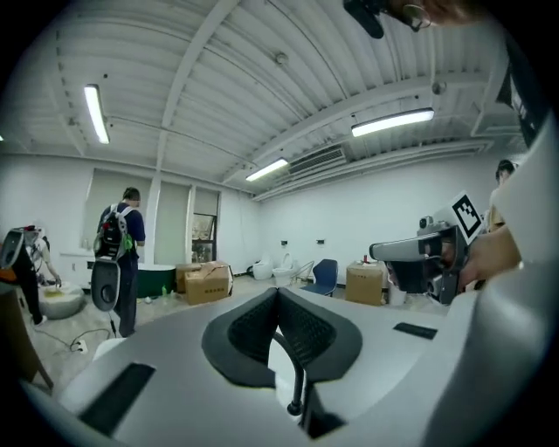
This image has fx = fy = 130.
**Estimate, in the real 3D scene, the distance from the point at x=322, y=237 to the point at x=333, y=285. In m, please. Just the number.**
1.54

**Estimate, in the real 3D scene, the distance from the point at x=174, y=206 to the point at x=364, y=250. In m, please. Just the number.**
4.47

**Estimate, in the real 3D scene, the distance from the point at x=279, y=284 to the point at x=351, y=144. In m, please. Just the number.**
3.39

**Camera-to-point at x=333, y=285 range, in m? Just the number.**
1.64

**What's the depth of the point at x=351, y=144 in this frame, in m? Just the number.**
2.07

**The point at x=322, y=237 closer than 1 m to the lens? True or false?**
false

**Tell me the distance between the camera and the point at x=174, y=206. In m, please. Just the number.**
2.77

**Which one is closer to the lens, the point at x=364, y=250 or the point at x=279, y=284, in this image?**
point at x=364, y=250

